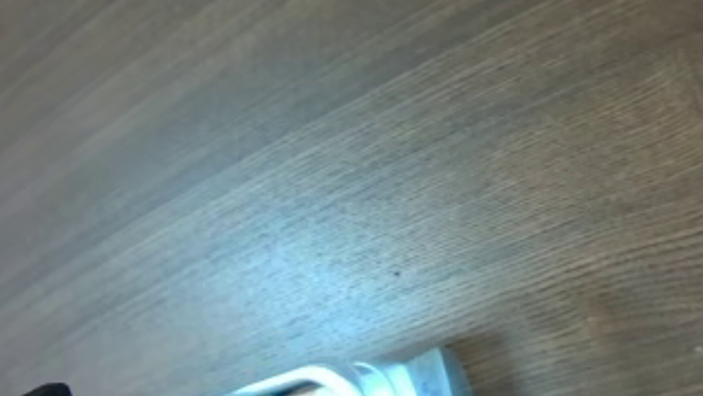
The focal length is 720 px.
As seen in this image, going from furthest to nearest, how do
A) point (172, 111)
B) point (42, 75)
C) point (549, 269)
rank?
point (42, 75) > point (172, 111) > point (549, 269)

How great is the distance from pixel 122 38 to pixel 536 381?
12.55 inches

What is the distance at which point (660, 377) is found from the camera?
278 millimetres

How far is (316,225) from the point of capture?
37.4cm

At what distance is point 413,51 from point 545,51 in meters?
0.066

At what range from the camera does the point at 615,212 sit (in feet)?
0.943

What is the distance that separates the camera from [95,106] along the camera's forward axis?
469 millimetres

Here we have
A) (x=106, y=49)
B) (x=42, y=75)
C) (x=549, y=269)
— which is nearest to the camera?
(x=549, y=269)

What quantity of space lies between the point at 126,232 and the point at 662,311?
12.38 inches

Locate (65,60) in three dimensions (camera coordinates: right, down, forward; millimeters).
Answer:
(-183, -90, 485)

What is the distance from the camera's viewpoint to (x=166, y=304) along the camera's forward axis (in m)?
0.435

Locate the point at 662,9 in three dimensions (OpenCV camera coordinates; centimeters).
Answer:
(12.7, -7.7, 27.5)

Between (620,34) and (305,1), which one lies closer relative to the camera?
(620,34)

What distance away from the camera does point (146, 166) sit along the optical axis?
1.456 feet

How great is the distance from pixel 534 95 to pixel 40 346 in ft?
1.213

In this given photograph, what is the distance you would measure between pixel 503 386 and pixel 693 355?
0.275 ft

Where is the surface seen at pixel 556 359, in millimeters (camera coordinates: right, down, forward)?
(89, 70, 303)

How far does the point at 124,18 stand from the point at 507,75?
0.256 meters

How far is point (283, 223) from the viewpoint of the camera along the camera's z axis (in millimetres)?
386

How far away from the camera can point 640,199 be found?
281mm

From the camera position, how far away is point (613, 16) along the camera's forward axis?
286mm

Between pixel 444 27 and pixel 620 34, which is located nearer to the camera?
pixel 620 34

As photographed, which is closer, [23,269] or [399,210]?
[399,210]
